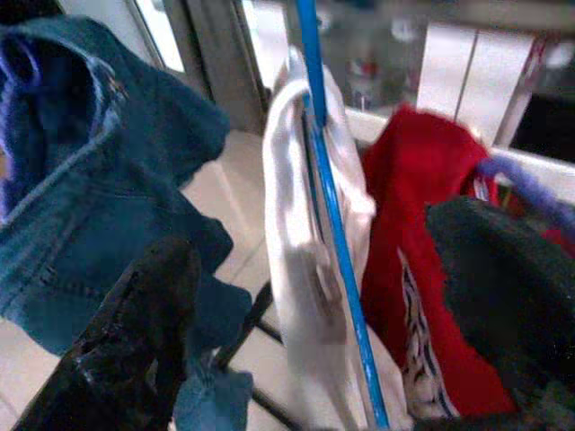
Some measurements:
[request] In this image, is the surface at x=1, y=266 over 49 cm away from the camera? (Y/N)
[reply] N
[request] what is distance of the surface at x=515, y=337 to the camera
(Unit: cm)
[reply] Approximately 7.2 cm.
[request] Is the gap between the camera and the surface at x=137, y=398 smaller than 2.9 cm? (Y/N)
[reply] N
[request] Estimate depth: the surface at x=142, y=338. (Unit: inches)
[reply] It's roughly 2.7 in from the lens.
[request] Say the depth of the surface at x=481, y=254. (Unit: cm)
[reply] Close to 8.0 cm.
